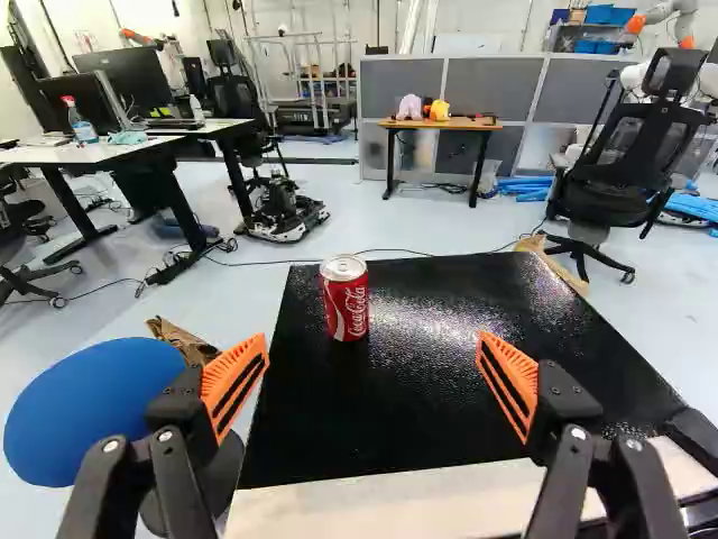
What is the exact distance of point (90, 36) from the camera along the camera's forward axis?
15.090 feet

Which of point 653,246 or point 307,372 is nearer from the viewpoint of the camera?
point 307,372

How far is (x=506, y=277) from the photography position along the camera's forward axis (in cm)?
45.9

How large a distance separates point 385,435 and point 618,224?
195.9 centimetres

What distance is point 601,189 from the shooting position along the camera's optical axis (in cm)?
149.9

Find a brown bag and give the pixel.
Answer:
(178,338)

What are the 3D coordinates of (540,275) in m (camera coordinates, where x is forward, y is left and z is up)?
(0.462, -0.295, 0.008)

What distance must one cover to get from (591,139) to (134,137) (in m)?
3.006

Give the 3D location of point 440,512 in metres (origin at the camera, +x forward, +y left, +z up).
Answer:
(0.214, -0.057, -0.188)

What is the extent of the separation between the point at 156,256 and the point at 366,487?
246.6 cm

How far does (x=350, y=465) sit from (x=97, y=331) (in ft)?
6.212

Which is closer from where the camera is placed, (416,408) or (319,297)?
(416,408)

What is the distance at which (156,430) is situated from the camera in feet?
0.335

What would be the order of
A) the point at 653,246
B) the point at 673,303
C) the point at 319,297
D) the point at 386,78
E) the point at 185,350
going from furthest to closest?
1. the point at 386,78
2. the point at 653,246
3. the point at 673,303
4. the point at 185,350
5. the point at 319,297

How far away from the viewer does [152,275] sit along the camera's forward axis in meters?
1.714

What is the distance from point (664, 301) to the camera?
1.550 metres

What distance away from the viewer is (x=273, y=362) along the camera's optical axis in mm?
334

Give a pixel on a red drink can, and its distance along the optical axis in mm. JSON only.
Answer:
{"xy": [343, 300], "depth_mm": 314}

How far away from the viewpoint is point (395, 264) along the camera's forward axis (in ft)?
1.627
